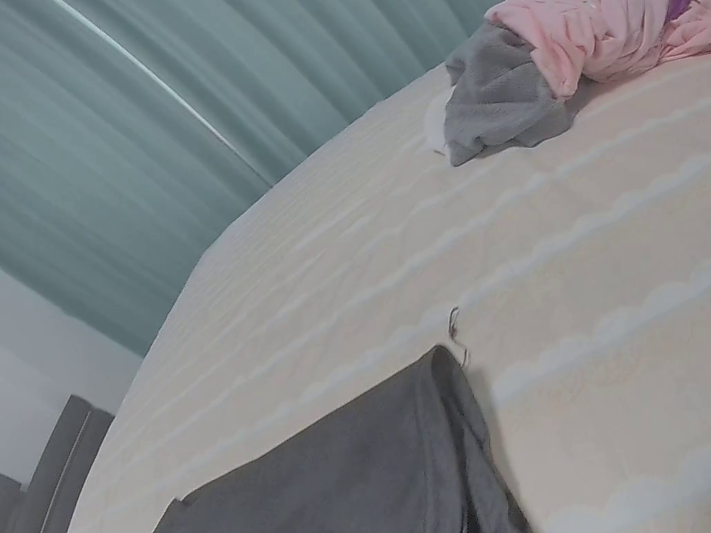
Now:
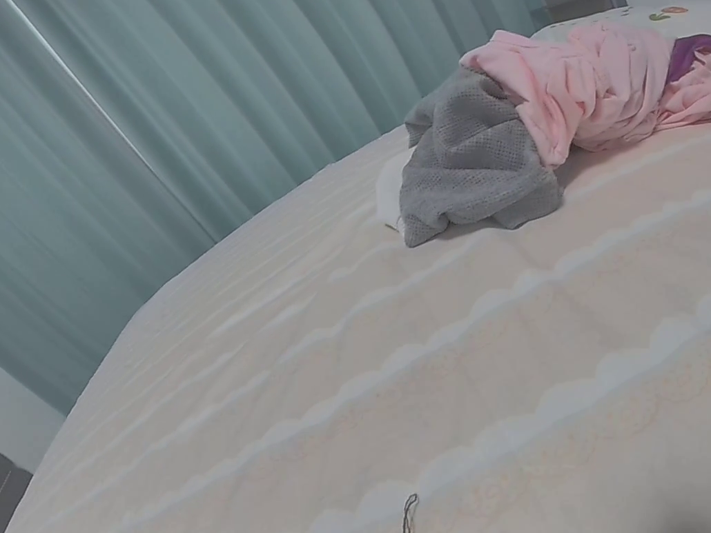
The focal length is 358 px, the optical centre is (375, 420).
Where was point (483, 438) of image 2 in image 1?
[499, 270]
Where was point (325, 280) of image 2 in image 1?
[388, 197]
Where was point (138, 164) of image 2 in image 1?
[192, 118]
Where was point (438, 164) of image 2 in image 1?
[472, 100]
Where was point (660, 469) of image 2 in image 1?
[606, 271]
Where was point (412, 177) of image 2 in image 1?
[453, 111]
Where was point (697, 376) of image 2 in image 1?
[639, 222]
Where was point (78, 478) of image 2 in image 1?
[178, 380]
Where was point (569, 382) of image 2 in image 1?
[555, 234]
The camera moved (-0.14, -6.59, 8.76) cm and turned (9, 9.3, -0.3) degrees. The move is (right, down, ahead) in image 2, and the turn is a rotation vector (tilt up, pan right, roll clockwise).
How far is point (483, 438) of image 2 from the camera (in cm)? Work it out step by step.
Same point in image 1: (499, 270)
Lens distortion: too large to triangulate
Depth by eye ≈ 14.1 cm
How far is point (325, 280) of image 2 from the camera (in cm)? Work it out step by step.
Same point in image 1: (388, 197)
Lens distortion: too large to triangulate
Depth by eye ≈ 31.9 cm
